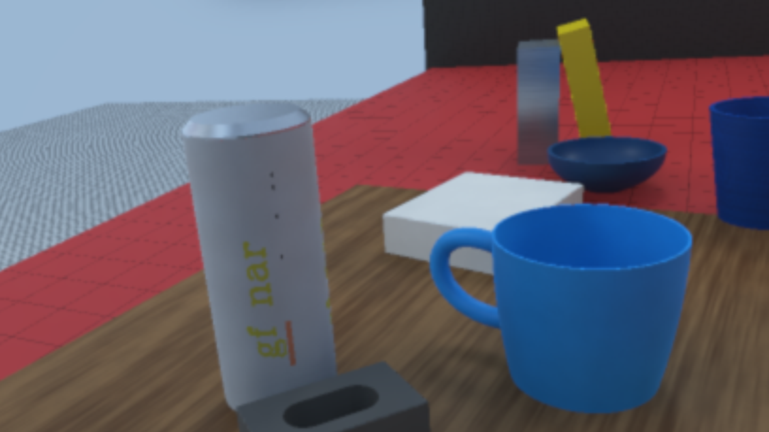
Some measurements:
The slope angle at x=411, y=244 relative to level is 90 deg.
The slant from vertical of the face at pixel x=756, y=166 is 9 deg.
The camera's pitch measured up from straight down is 71 deg.
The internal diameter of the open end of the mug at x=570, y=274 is 7.7 centimetres.
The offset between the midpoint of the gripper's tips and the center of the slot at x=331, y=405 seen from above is 12.4 centimetres.
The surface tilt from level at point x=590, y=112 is 90 deg.
